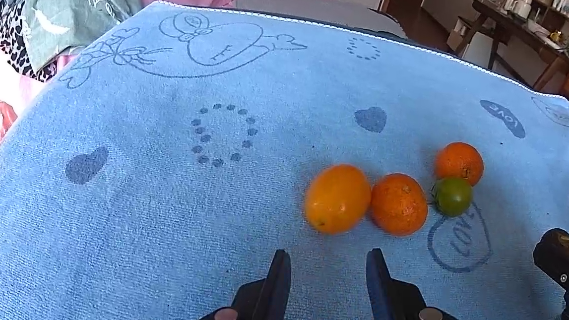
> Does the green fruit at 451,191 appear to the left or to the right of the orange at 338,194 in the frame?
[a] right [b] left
a
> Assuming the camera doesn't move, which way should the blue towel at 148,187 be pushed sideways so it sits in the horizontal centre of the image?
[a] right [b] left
a
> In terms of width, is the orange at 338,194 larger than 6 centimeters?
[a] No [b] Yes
a
